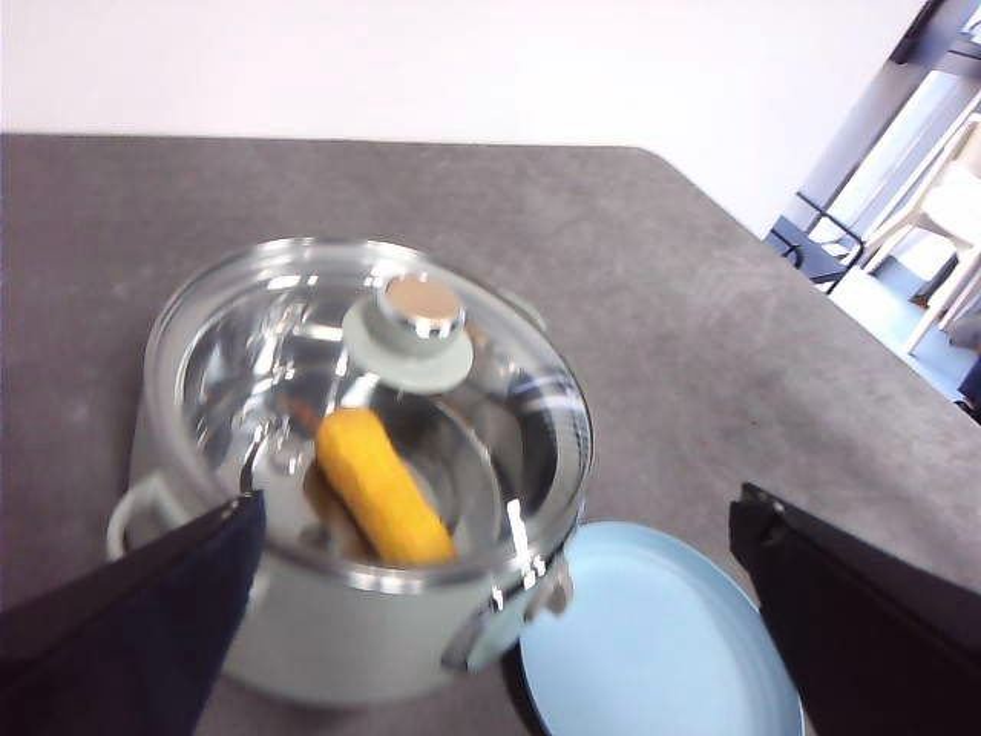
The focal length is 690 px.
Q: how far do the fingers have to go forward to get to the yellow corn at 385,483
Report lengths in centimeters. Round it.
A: 24
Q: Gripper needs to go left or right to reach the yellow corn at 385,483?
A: left
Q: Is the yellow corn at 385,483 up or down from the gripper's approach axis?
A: down
